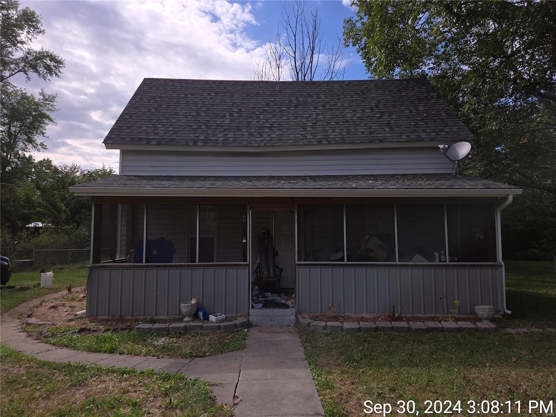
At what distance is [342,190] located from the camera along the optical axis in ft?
23.2

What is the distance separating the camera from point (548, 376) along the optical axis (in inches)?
174

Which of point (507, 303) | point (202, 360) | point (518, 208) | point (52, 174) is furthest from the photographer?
point (52, 174)

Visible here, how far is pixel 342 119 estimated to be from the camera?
405 inches

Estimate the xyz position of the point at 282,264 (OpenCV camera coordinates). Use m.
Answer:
(0.13, 1.57, 9.73)

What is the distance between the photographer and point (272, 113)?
1081cm

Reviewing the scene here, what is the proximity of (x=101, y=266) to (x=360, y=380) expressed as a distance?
5.65 m

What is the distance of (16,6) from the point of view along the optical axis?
19.4 m

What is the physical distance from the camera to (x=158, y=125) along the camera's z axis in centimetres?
982

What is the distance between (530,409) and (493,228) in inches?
180

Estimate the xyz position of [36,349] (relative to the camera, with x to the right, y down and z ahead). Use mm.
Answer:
(-4001, 2345, 5727)

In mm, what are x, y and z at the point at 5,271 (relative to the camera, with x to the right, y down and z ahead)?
(-8825, 2032, 11195)

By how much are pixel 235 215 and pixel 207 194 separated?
6.87ft

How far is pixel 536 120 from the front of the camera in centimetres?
1293

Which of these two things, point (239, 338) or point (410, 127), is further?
point (410, 127)

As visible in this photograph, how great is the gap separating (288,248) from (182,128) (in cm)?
454

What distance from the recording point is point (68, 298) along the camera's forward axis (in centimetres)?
960

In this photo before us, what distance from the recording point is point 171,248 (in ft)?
25.7

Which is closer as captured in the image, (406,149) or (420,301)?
(420,301)

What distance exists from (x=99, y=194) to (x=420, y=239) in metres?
6.82

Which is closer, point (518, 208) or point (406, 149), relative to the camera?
point (406, 149)

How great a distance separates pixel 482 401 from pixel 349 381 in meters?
1.46

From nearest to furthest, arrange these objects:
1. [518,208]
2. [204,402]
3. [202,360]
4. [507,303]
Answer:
1. [204,402]
2. [202,360]
3. [507,303]
4. [518,208]
